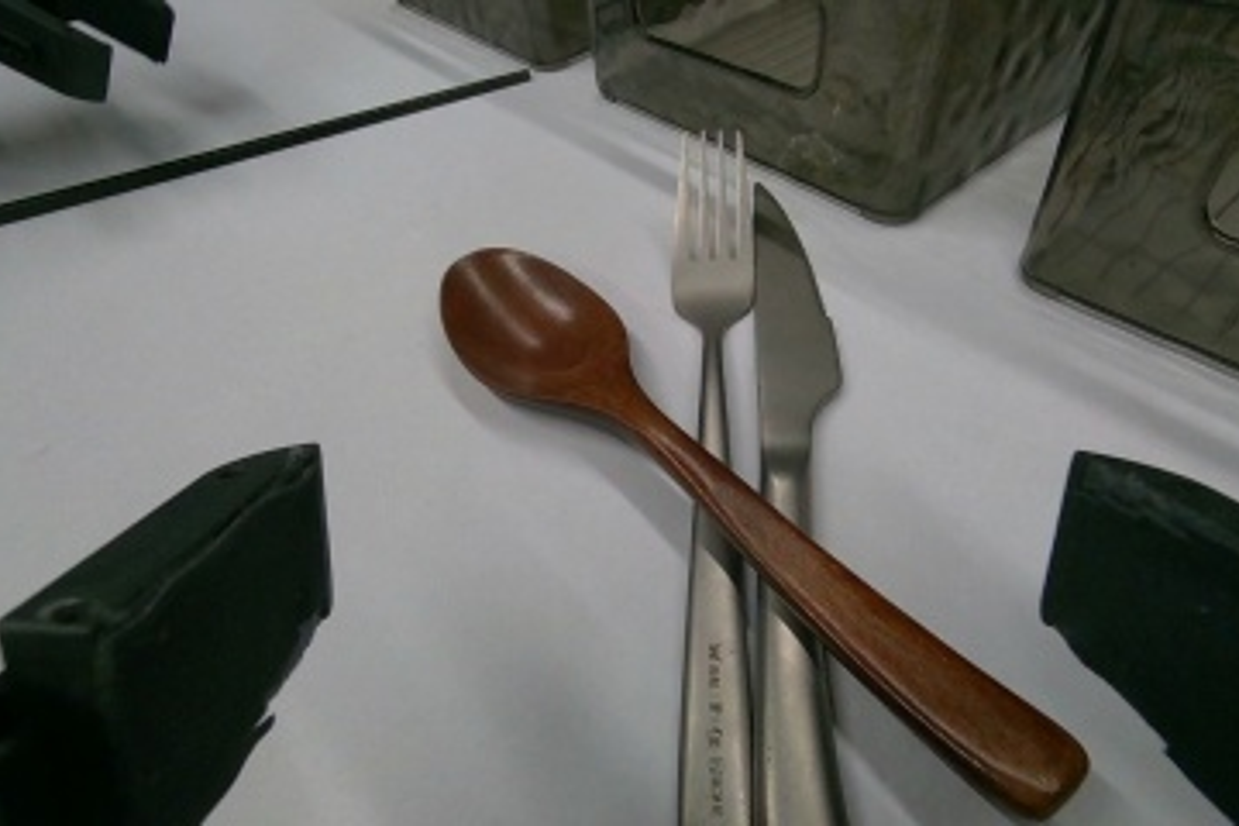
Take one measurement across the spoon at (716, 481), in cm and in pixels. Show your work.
Actual size ≈ 17.4 cm
Edges: (451, 266), (1079, 776)
Size in the image = √((1079 - 451)² + (776 - 266)²) = 809 px
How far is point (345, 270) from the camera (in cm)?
24.6
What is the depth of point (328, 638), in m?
0.156
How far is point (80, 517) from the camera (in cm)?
18.8
